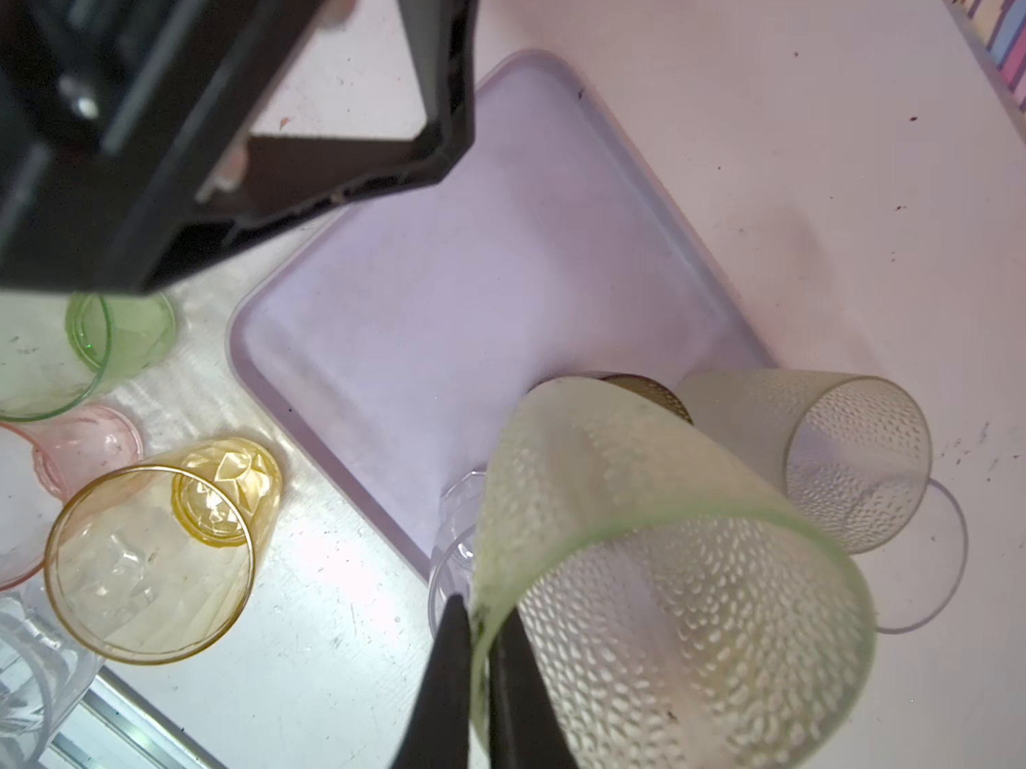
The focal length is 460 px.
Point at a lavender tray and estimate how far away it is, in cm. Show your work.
Pixel: (507, 277)
Edges: (307, 452), (662, 195)
Size in the image = sqrt((662 - 307)^2 + (452 - 195)^2) = 438 px
True size: about 27.8 cm
Depth = focal length * true size / size in the image = 460 * 27.8 / 438 = 29.2 cm
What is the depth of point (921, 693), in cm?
37.9
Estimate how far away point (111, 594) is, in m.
0.212
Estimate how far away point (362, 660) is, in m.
0.306
